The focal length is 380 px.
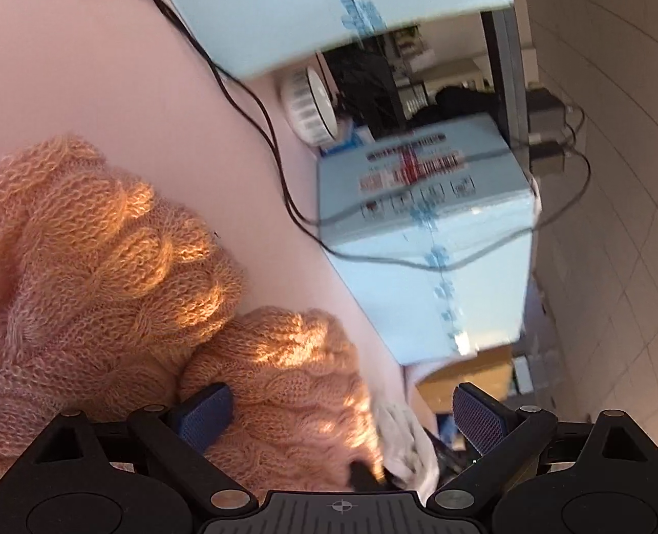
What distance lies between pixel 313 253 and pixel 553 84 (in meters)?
3.93

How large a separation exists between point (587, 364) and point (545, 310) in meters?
1.14

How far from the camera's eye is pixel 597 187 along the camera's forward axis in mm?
2867

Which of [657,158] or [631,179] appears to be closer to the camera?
[657,158]

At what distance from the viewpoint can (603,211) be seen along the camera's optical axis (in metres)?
2.85

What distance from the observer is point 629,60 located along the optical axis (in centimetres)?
173.6

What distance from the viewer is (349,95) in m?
0.77

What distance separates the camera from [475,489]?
0.06m

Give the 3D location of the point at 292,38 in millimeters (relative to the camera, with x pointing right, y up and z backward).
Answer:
(-33, 198, -286)

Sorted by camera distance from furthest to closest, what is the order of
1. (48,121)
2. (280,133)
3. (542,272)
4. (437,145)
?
(542,272) > (437,145) > (280,133) > (48,121)

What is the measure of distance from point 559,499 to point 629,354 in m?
3.90

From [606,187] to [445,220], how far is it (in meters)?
3.30

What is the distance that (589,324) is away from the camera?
140.35 inches

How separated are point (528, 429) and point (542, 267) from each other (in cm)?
535.7

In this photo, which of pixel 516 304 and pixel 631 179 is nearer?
pixel 516 304

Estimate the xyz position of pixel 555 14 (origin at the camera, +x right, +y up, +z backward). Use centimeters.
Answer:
(198.3, 234.5, -243.1)

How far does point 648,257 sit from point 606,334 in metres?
1.26

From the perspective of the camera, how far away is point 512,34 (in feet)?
1.09

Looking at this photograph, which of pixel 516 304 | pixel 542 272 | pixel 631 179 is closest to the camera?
pixel 516 304

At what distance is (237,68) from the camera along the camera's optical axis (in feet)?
1.00

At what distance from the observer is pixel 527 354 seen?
4.87 m

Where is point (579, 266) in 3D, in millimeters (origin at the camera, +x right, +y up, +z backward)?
(2783, 52, -3614)

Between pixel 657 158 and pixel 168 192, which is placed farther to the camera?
pixel 657 158
